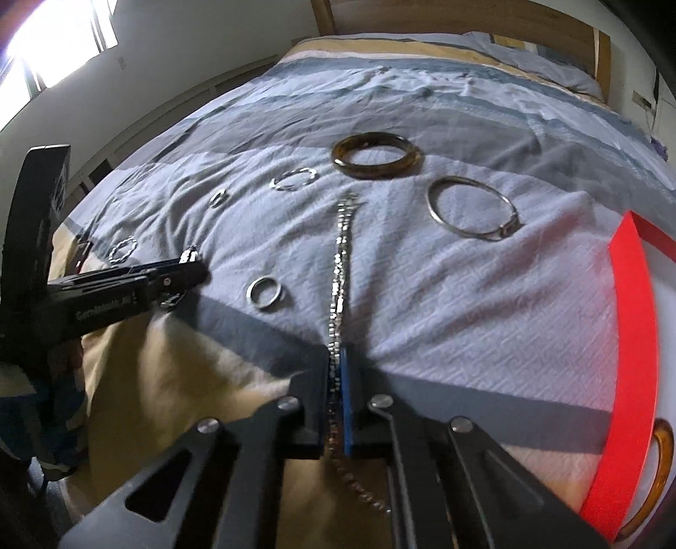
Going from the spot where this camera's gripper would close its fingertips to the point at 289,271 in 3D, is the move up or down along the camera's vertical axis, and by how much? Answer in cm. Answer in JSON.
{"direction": "up", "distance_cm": 4.4}

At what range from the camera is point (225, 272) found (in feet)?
0.517

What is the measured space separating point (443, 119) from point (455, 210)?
0.183 metres

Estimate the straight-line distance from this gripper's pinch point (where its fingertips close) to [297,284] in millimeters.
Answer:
43

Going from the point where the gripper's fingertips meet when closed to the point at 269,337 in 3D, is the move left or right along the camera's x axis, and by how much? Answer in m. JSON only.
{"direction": "left", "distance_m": 0.033}

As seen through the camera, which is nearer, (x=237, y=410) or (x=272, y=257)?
(x=237, y=410)

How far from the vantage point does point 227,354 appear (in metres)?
0.123

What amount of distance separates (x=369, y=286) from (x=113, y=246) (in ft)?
0.969

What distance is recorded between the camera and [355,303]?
0.125 meters

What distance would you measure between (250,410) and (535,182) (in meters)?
0.257

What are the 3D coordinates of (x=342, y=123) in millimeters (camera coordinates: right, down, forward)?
(10, -192, 267)

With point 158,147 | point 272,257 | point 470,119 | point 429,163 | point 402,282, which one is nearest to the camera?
point 402,282

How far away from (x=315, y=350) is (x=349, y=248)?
2.44 inches

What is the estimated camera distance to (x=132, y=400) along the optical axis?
0.113m

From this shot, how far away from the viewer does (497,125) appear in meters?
0.229

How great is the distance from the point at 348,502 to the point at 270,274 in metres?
0.124

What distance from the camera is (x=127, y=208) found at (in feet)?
0.878

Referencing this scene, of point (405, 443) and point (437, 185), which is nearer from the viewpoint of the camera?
point (405, 443)

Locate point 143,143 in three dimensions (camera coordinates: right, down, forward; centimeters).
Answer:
(-100.0, -73.3, 92.7)

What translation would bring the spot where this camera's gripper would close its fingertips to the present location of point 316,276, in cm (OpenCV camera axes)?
(-1.1, -4.1, 1.0)

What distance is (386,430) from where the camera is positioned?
0.068 meters

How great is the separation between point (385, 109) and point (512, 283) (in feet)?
0.928

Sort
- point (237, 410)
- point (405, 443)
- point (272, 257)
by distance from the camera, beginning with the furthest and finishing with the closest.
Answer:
point (272, 257) > point (237, 410) > point (405, 443)

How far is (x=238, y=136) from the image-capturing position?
31.5 centimetres

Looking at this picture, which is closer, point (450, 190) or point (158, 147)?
point (450, 190)

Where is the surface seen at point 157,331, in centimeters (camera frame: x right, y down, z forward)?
(-11.8, 3.2, 14.1)

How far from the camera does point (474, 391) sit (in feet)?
0.297
